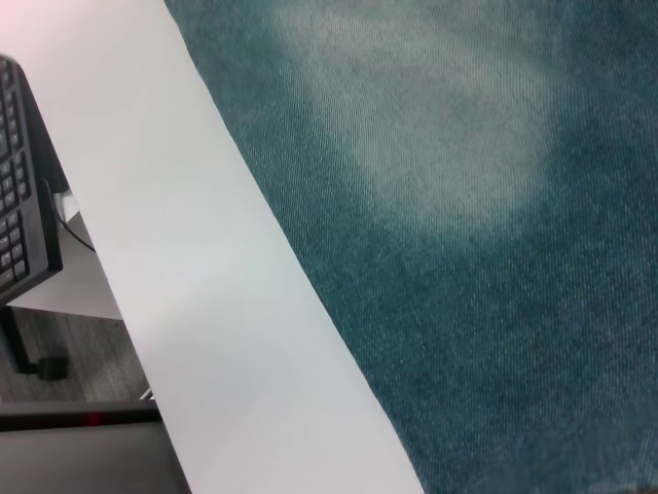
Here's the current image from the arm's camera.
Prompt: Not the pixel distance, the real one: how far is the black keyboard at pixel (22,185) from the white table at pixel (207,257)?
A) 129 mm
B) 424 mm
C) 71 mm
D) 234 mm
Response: B

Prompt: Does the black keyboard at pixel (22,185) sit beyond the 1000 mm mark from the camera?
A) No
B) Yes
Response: A

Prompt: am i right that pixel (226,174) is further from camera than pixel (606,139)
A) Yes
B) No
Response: A

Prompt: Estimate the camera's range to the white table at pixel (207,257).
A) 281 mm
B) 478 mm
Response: A

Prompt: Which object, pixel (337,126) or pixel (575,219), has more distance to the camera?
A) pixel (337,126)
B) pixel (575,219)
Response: A

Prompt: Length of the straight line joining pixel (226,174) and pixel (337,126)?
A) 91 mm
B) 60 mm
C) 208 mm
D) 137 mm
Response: B

